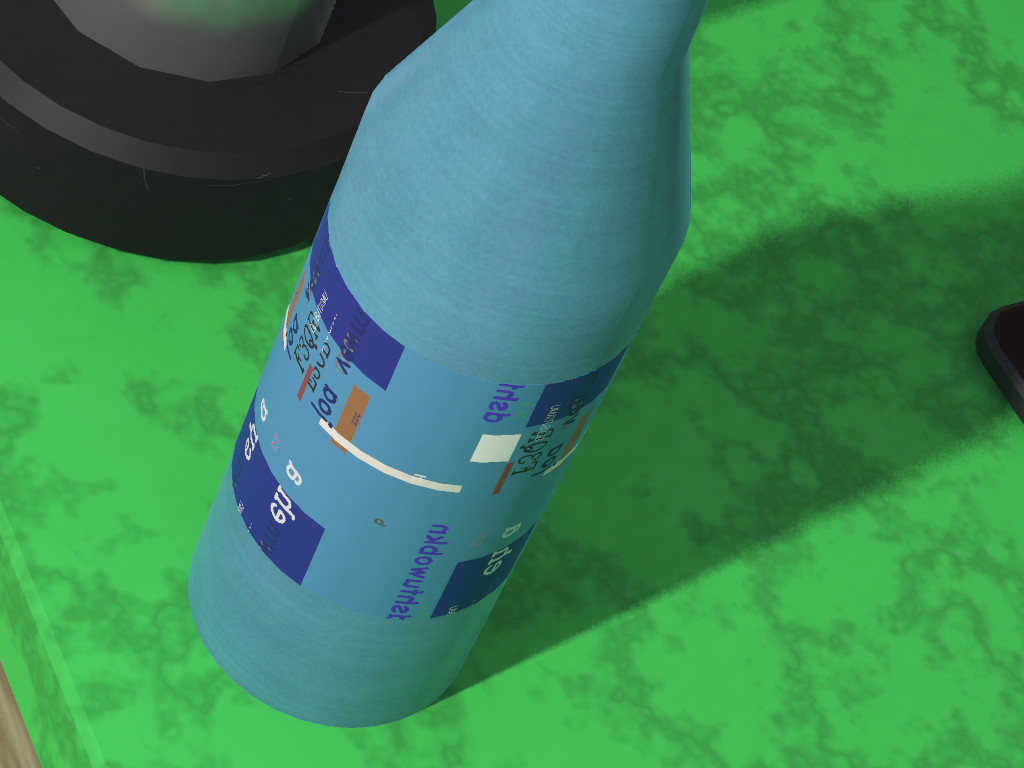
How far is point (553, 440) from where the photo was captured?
1.919ft

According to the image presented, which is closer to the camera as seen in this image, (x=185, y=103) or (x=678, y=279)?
(x=185, y=103)

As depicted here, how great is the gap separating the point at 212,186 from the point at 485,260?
0.522 ft

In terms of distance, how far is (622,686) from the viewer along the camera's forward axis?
67.6 cm

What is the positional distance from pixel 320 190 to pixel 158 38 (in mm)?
49

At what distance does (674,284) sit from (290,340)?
177mm

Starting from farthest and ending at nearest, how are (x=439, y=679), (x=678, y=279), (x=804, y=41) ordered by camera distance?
1. (x=804, y=41)
2. (x=678, y=279)
3. (x=439, y=679)

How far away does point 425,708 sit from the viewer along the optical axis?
0.658 meters

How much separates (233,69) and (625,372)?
0.112 metres

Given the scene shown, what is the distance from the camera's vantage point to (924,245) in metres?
0.782

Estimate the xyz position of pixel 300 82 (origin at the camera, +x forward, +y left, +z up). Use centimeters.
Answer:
(70.5, 4.6, 6.5)

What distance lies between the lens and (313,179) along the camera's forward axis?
69.9 centimetres

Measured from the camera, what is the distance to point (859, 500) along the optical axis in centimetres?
72.7

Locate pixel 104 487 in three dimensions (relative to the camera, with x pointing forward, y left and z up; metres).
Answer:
(0.668, 0.084, -0.021)

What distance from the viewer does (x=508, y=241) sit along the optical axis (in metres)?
0.539

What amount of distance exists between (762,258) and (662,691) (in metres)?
0.130

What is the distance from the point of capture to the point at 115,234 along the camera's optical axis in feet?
2.291

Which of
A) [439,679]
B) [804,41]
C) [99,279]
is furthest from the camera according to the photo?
[804,41]

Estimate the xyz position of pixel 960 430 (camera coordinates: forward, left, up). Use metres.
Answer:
(0.749, -0.103, -0.011)

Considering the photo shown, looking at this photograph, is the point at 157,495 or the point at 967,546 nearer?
the point at 157,495

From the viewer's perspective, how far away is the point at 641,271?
0.552 meters

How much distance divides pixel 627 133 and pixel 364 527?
105 mm

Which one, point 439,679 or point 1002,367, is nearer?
point 439,679
